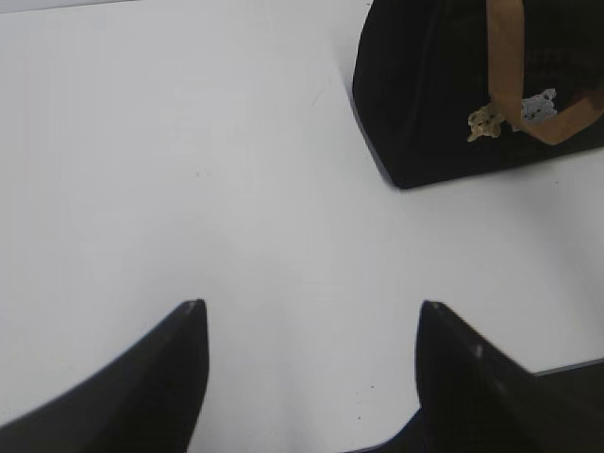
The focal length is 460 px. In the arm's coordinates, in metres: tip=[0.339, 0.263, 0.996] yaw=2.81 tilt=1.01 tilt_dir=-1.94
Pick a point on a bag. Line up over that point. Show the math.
Bag: pixel (444, 93)
Where the gripper would land: below the image
Offset right in the image ≈ 0.104 m
Offset up in the image ≈ 0.228 m
Image right, in the arm's axes = (cos(yaw), sin(yaw)) = (cos(2.81), sin(2.81)) = (-0.946, 0.326)
Image up, in the arm's axes = (-sin(yaw), cos(yaw)) = (-0.326, -0.946)
Move = offset right × image right + offset up × image up = 0.104 × (-0.946, 0.326) + 0.228 × (-0.326, -0.946) = (-0.173, -0.182) m
Target = tip + move = (0.339, 0.263) + (-0.173, -0.182) = (0.166, 0.081) m
Distance to move = √((-0.173)² + (-0.182)²) = 0.251 m
Already lined up (within 0.02 m)? 0.251 ≥ 0.02, so no
